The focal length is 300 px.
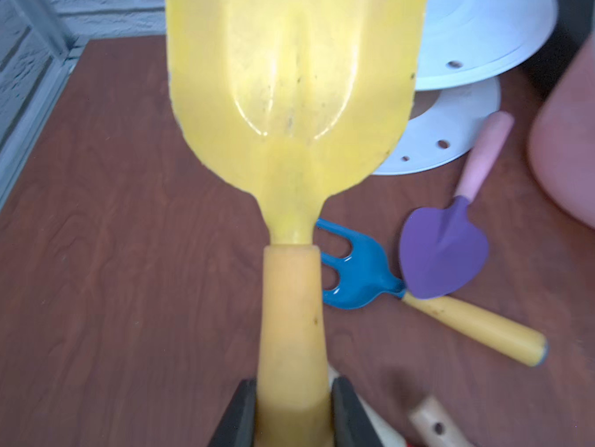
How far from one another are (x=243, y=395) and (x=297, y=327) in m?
0.023

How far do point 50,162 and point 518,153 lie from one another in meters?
0.524

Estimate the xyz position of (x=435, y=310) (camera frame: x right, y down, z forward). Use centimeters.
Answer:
(10.9, 6.4, 23.5)

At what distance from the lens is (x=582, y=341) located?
9.24 inches

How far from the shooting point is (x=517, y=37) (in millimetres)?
248

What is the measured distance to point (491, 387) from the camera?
22.3 centimetres

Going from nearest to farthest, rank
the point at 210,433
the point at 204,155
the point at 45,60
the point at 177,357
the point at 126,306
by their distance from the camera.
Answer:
1. the point at 204,155
2. the point at 210,433
3. the point at 177,357
4. the point at 126,306
5. the point at 45,60

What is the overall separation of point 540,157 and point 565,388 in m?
0.186

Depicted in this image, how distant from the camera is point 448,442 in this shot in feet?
0.598

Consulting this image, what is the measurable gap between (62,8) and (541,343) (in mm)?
702

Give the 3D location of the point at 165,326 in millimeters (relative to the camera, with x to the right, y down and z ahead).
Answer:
(-112, 82, 253)

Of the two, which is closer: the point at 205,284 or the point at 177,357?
the point at 177,357

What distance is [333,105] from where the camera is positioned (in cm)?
10.9

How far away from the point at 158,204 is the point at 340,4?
26.4 centimetres

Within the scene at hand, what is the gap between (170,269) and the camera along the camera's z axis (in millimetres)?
275

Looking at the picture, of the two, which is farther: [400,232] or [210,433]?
[400,232]

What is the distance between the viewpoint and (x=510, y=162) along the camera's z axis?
1.024 ft

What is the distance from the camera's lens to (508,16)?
0.861 feet

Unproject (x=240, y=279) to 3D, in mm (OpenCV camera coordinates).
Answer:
(-51, 47, 268)

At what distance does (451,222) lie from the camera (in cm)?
27.4

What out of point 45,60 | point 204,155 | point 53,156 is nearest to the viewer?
point 204,155

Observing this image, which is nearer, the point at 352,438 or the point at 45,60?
the point at 352,438

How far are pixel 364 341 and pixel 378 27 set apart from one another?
20.5 centimetres
